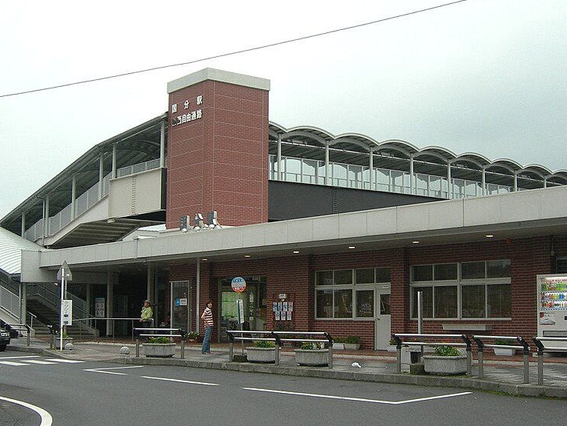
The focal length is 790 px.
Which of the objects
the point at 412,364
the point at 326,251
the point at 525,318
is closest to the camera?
the point at 412,364

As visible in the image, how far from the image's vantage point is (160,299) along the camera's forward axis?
40.9 metres

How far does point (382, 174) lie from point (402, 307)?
2433cm

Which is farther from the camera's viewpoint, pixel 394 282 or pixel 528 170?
pixel 528 170

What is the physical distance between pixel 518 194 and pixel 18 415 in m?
12.8

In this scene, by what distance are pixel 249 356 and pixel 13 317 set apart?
2508 centimetres

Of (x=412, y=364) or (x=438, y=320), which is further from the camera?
(x=438, y=320)

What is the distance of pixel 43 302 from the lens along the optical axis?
44.1m

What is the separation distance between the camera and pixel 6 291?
145 feet

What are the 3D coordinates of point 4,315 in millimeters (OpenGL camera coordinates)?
(-15202, -5606, -43585)

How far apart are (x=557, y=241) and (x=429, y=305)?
196 inches

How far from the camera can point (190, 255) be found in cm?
3160

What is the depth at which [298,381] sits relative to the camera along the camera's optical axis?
1847 centimetres

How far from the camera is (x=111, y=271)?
136 ft

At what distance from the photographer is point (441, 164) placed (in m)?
52.3

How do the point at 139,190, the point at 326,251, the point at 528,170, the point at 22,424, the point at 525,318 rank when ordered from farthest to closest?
the point at 528,170
the point at 139,190
the point at 326,251
the point at 525,318
the point at 22,424

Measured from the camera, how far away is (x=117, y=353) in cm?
2984

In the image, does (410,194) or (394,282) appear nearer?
(394,282)

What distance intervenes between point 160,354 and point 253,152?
1827 centimetres

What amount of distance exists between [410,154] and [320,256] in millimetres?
22196

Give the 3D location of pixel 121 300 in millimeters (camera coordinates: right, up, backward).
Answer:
(-9463, -5109, -46579)

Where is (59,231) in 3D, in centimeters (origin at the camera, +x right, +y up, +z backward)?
(-1380, -112, -4926)

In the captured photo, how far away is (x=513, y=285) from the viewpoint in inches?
895
